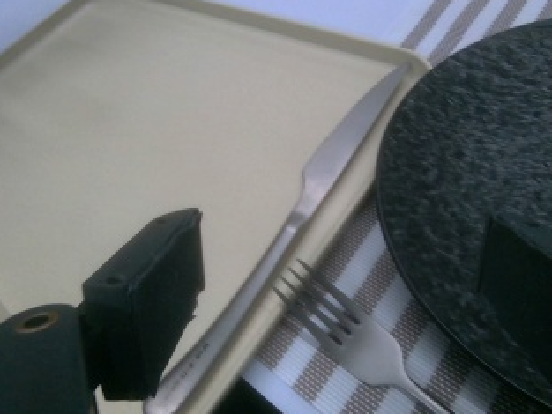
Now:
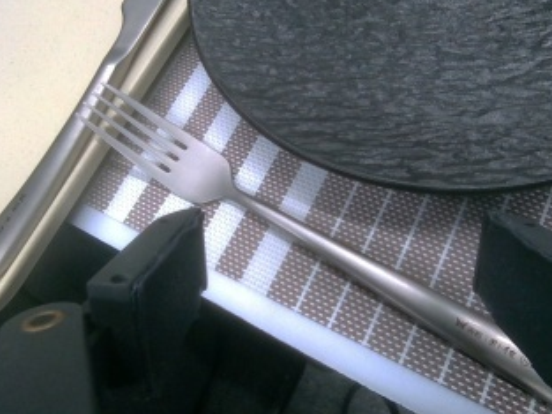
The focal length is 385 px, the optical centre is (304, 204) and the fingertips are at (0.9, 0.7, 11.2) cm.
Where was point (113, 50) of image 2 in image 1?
[294, 213]
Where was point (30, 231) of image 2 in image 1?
[208, 381]
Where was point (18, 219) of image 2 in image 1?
[200, 367]
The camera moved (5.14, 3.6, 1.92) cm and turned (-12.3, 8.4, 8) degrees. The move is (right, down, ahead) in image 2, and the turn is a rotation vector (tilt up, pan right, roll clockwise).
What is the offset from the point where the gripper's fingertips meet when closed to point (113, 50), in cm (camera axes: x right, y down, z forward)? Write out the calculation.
In image 1: (294, 213)
Lens distortion: small
Corrected for the turn = (294, 213) rotated by (12.3, -8.4, -8) degrees = (232, 134)
Shift in x = 232 - 113 = 119 px
Pixels from centre = 232 - 304 = -72 px
Depth = (focal length * move right - pixels from centre * move ahead) / shift = (385 * 5.14 - (-72) * 1.92) / 119 = (1978.9 - (-138.24)) / 119 = 2117.14 / 119 = 17.8 cm
Right of the camera = (x - centre x) * depth / focal length = (113 - 304) * 17.8 / 385 = -8.8 cm
Down from the camera = (y - centre y) * depth / focal length = (50 - 204) * 17.8 / 385 = -7.1 cm
Offset = (right, down, depth) - fingertips = (-8.8, -7.1, 17.8) - (0.9, 0.7, 11.2) = (-9.7, -7.8, 6.6) cm
Between the fingers? no
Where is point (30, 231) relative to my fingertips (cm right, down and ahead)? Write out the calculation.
In image 1: (208, 381)
Lens distortion: small
Corrected for the turn = (208, 381) rotated by (12.3, -8.4, -8) degrees = (175, 309)
Shift in x = 175 - 30 = 145 px
Pixels from centre = 175 - 304 = -129 px
Depth = (focal length * move right - pixels from centre * move ahead) / shift = (385 * 5.14 - (-129) * 1.92) / 145 = (1978.9 - (-247.68)) / 145 = 2226.58 / 145 = 15.4 cm
Right of the camera = (x - centre x) * depth / focal length = (30 - 304) * 15.4 / 385 = -11.0 cm
Down from the camera = (y - centre y) * depth / focal length = (231 - 204) * 15.4 / 385 = 1.1 cm
Offset = (right, down, depth) - fingertips = (-11.0, 1.1, 15.4) - (0.9, 0.7, 11.2) = (-11.9, 0.4, 4.2) cm
Between the fingers? no
